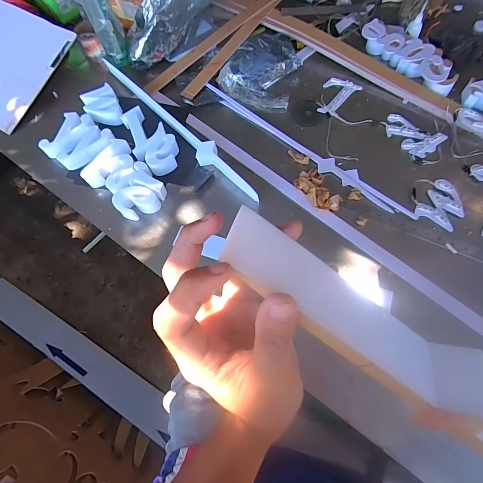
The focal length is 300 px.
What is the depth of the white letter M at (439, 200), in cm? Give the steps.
Opposite edges: (445, 179), (445, 230)
Actual span ≈ 10.7 cm
Span in the image = 230 - 179 = 51 px
Depth = focal length × actual span / span in the image = 300 × 10.7 / 51 = 62.9 cm
